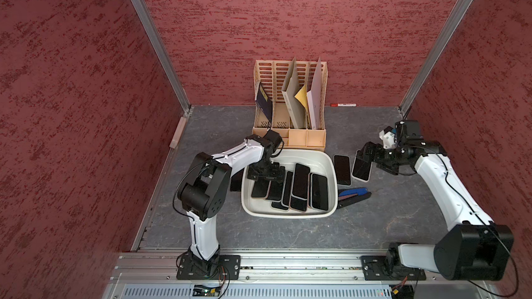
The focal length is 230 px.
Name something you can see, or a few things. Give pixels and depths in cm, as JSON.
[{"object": "beige plastic file organizer", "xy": [291, 136], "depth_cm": 104.3}]
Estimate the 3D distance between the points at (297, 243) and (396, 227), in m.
0.376
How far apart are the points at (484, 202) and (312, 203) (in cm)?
58.1
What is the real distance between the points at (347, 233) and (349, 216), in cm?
6.7
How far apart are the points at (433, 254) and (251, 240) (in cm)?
56.4
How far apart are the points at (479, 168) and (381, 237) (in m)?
0.415
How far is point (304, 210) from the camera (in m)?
0.871
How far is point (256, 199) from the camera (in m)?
0.905
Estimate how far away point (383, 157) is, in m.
0.725
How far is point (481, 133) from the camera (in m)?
0.784
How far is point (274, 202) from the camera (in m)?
0.886
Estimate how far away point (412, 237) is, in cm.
83.1
